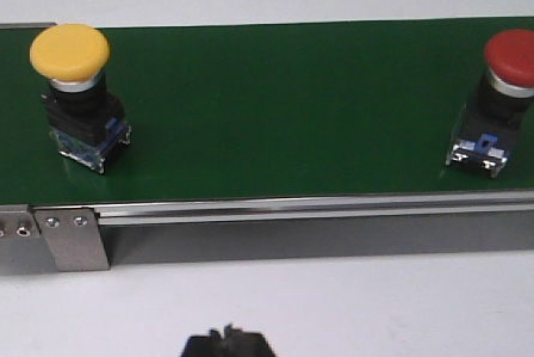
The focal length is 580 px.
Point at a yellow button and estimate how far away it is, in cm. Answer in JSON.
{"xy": [68, 53], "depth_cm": 28.8}
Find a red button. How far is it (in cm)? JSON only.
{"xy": [526, 59], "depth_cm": 29.9}
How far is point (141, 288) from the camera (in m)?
0.38
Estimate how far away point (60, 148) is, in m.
0.34
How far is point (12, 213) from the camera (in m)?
0.32
